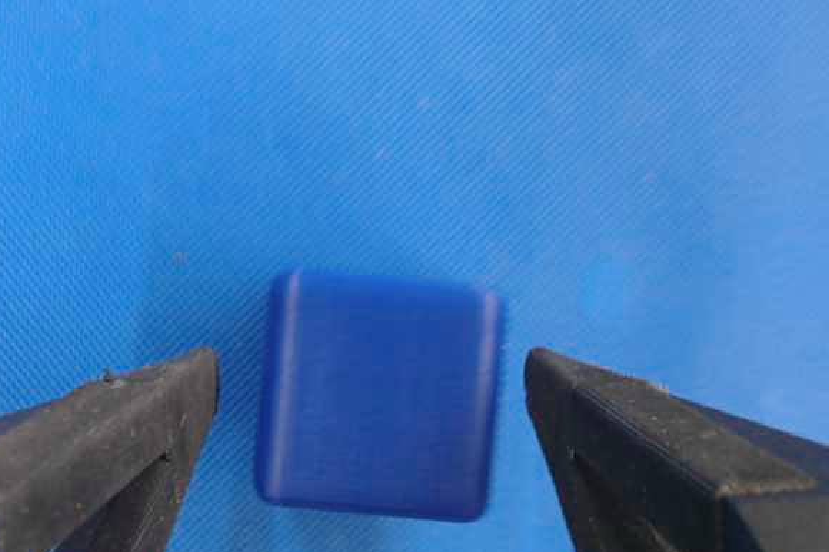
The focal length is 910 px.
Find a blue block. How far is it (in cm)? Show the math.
Location: (382, 368)
Edges: (368, 511), (389, 279)
Size in pixels = √((389 - 368)² + (511 - 279)²) = 233 px
Actual size ≈ 3.7 cm
Distance = focal length · actual size / size in pixels = 910 · 3.7 / 233 = 14.5 cm
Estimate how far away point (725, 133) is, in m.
0.185
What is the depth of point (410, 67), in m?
0.181
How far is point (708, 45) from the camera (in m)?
0.185
